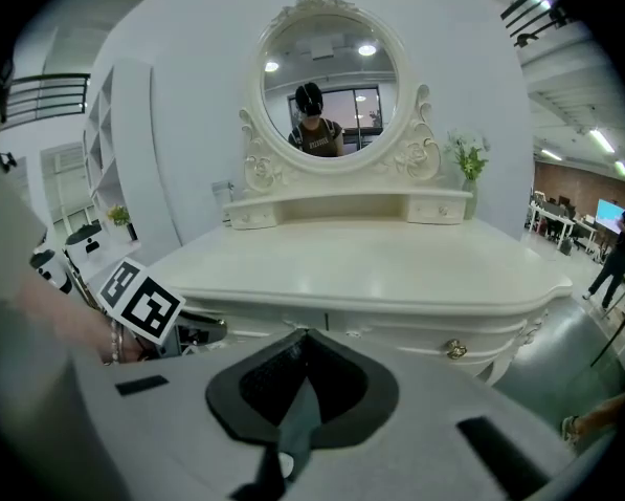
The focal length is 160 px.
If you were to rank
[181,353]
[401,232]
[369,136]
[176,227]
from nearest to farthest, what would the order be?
[181,353], [401,232], [369,136], [176,227]

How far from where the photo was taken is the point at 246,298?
0.685ft

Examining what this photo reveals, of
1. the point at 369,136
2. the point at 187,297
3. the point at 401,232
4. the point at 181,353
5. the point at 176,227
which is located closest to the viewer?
the point at 181,353

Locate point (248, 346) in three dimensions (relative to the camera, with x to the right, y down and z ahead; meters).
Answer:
(-0.036, 0.054, 0.077)

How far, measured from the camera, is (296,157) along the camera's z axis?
467 mm

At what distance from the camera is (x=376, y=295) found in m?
0.18

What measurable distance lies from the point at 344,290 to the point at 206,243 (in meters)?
0.45

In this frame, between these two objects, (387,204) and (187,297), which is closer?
(187,297)

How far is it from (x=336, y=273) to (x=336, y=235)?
0.504 ft

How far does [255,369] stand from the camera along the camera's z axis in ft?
0.19

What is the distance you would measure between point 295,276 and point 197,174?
75.0cm

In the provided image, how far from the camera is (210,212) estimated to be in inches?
26.50

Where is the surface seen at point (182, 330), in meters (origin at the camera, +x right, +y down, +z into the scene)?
(-0.174, 0.108, 0.160)

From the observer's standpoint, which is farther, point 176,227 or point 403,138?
point 176,227

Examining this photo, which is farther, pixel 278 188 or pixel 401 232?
pixel 278 188

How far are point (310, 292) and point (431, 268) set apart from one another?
7.34 inches

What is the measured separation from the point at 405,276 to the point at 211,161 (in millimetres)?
790

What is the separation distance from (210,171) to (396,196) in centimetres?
73.8

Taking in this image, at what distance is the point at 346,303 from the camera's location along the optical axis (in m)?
0.18

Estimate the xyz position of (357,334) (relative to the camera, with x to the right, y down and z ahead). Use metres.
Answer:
(0.071, 0.131, 0.224)

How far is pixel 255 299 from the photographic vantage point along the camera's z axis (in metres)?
0.21

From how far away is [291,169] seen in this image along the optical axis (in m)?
0.49

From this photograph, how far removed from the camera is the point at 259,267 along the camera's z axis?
271mm
